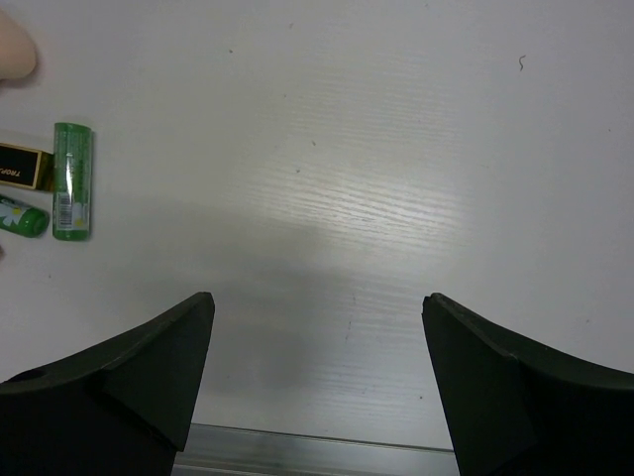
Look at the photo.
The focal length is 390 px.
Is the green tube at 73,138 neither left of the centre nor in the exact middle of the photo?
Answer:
no
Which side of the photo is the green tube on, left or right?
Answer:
left
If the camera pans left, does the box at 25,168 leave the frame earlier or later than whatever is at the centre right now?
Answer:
later
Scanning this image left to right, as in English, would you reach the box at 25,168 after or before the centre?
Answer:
before
